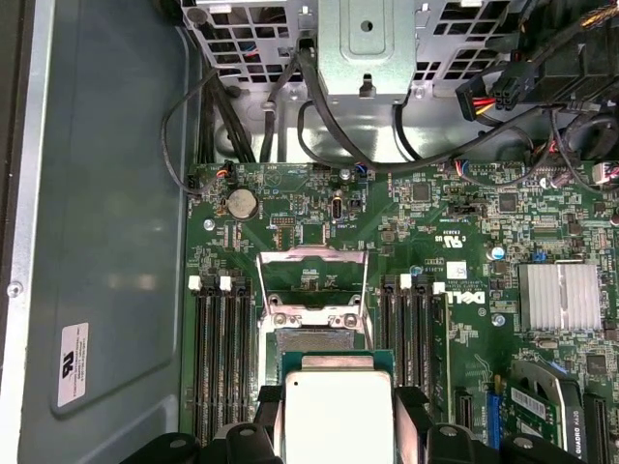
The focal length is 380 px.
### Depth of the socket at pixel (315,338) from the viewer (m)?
Roughly 0.252 m from the viewpoint.

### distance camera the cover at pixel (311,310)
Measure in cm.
25.0 cm, roughly.

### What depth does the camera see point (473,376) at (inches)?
Depth: 9.8 in.

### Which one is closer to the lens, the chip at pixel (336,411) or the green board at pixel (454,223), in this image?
The chip is nearer.

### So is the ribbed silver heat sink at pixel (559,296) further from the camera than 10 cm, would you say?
Yep.

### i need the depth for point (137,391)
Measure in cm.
About 20.5 cm from the camera.

